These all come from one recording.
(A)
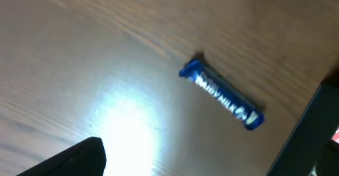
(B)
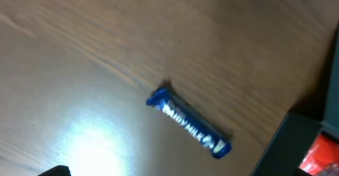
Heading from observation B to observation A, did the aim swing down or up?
down
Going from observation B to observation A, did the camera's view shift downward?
yes
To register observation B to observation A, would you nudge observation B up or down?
up
